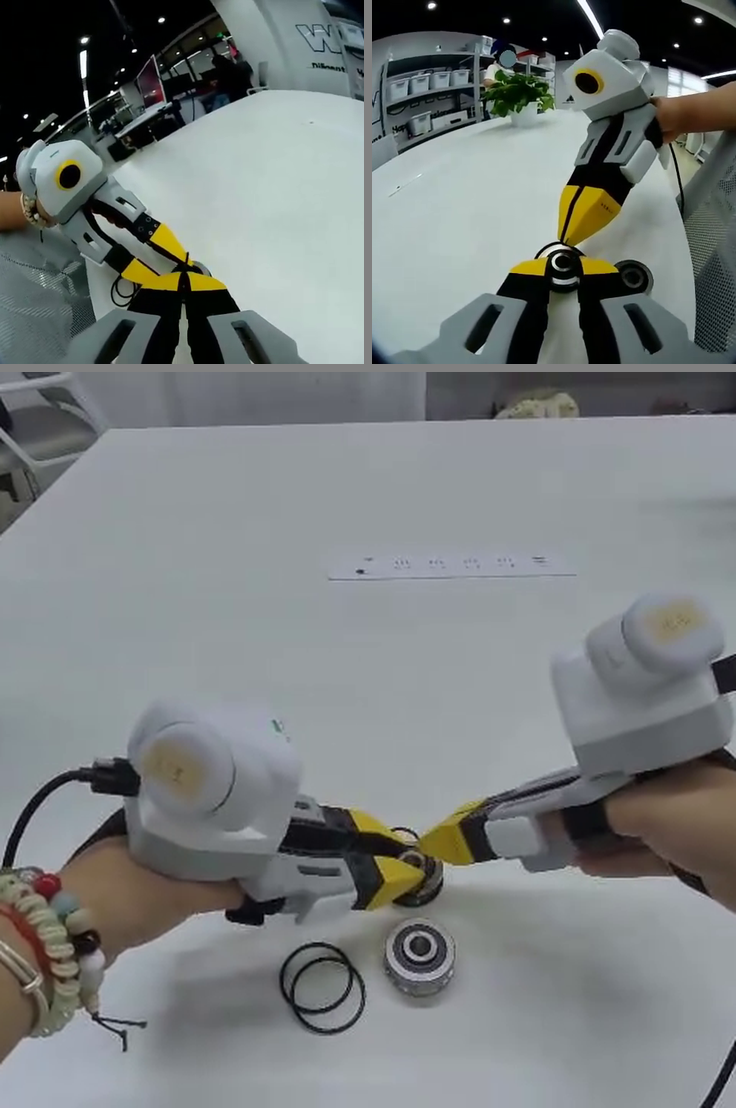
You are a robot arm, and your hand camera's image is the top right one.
Range to the spot at 696,257? No need to be exact. about 0.13 meters
Say the depth of the metal wheel seen at 564,274. No need to be exact. about 0.11 meters
Work out which of the spot at 562,124 and the spot at 655,250 is closer to the camera. the spot at 655,250
I'd like to know which is nearer the camera: the spot at 682,82 or the spot at 553,226. the spot at 553,226
For this image, is the spot at 600,86 less than 0.16 meters away from the camera? yep
How much distance separates the camera from the spot at 694,123? No need to be exact. about 0.14 meters
Give me the direct distance from the spot at 600,86 to the metal wheel seen at 564,274. No need to be exact. about 0.16 meters
